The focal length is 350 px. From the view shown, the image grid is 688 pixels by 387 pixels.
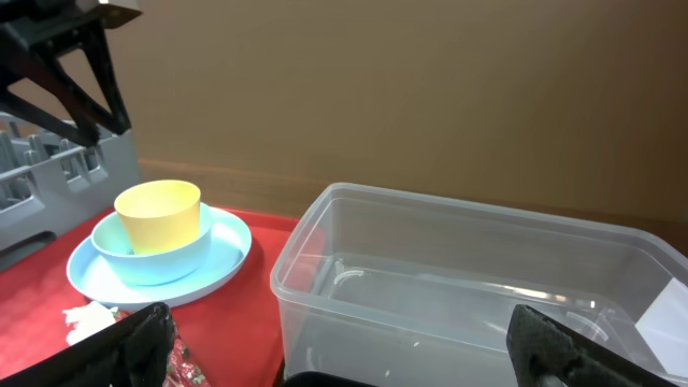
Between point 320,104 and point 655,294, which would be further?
point 320,104

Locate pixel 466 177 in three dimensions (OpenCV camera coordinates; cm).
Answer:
(21.1, -2.4, 58.9)

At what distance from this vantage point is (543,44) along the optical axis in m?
0.477

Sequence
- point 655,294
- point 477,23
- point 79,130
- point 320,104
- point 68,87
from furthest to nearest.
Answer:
1. point 320,104
2. point 477,23
3. point 655,294
4. point 79,130
5. point 68,87

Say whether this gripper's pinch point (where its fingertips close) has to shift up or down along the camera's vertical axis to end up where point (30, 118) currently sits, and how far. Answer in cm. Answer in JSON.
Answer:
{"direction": "up", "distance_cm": 8.5}

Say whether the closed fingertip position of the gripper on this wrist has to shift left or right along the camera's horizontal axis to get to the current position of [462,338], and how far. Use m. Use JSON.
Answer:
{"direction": "right", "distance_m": 0.070}

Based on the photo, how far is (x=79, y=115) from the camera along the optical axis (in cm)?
25.3

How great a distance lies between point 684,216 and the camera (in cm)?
54.7

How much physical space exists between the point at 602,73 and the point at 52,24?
1.995 ft

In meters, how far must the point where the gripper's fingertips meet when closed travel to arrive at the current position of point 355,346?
0.162

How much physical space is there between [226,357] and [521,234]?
294 mm

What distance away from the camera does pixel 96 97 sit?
24.58 inches

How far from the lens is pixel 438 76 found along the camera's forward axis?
20.67 inches

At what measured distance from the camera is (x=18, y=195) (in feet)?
1.257

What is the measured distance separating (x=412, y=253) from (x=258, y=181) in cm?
33.2

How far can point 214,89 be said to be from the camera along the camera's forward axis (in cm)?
60.0

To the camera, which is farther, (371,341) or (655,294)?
(655,294)

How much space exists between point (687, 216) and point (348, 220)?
1.850ft

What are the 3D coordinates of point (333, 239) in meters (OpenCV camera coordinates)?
(-0.008, 0.052, 0.389)

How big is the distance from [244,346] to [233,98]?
434 mm

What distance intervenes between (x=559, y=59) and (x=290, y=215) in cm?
43.9

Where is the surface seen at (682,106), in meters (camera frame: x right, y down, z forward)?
(0.474, -0.118, 0.481)

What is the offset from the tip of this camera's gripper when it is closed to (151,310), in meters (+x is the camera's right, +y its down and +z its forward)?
(-0.047, -0.006, -0.009)

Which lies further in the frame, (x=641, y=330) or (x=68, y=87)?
(x=641, y=330)

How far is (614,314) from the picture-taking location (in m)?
0.335

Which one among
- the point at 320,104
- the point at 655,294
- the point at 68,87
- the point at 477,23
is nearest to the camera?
the point at 68,87

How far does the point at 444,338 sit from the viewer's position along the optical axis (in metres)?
0.200
